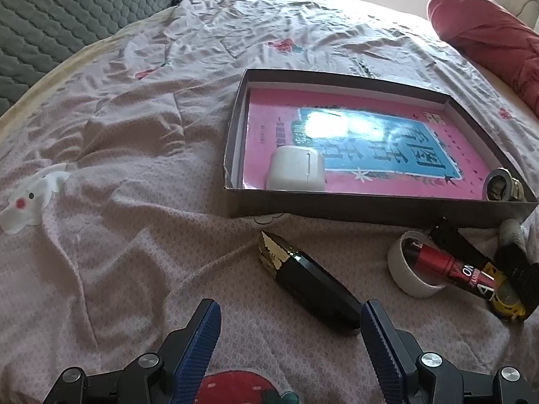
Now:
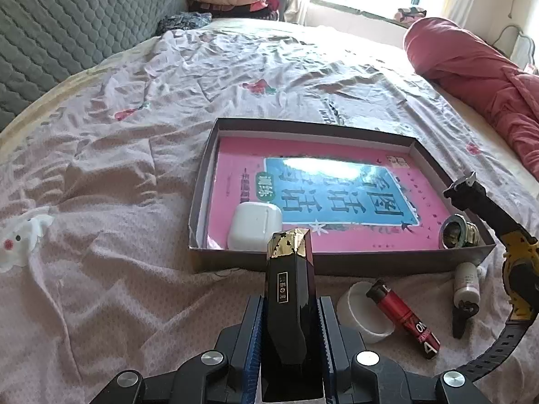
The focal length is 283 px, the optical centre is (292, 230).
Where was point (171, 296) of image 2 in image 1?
[204, 246]
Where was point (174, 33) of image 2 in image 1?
[192, 0]
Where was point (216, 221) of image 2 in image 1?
[251, 167]
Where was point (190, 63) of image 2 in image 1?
[211, 25]
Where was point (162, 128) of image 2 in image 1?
[187, 82]
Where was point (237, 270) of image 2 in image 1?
[280, 216]
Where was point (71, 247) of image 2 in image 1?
[89, 200]
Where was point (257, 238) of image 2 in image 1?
[300, 180]
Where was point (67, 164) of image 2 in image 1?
[86, 121]
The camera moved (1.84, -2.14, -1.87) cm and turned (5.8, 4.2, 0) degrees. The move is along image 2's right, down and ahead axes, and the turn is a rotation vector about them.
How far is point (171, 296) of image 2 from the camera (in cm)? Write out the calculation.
Match in image 1: (204, 246)
Lens distortion: too large to triangulate
Estimated depth ≈ 18.9 cm
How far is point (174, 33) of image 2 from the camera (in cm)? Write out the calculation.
Match in image 1: (192, 0)
Lens distortion: too large to triangulate
Estimated depth ≈ 72.6 cm
